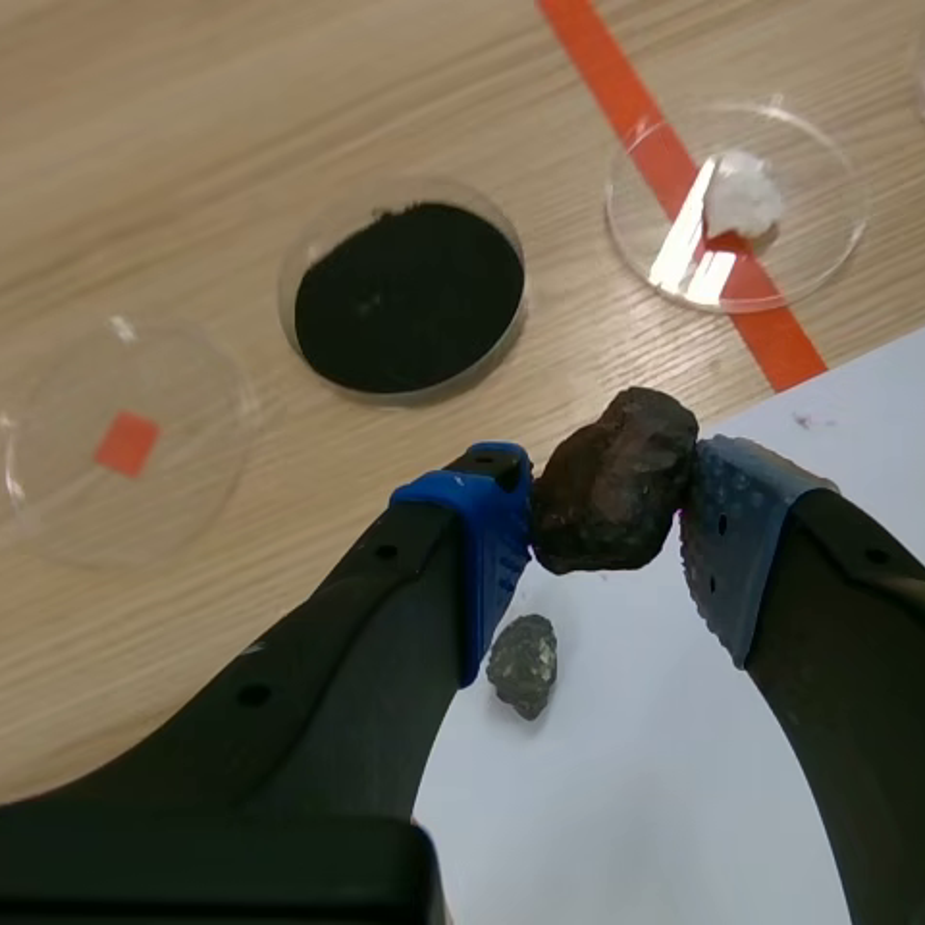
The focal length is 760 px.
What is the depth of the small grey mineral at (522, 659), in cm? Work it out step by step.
Actual span ≈ 2.7 cm
Edges: (522, 617), (522, 715)
Apparent span = 715 − 617 = 98 px
Distance from the camera = focal length × actual span / apparent span = 760 × 2.7 / 98 = 20.9 cm
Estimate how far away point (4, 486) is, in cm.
26.4
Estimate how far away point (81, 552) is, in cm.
25.3
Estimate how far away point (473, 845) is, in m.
0.215
